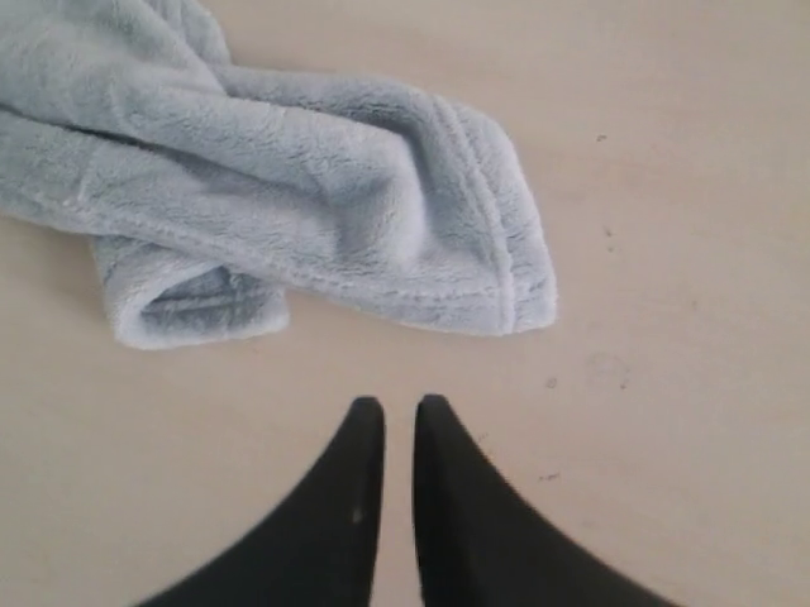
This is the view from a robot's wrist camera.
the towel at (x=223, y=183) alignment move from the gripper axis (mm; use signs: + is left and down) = [71, -19]
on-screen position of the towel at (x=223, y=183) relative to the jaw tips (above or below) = above
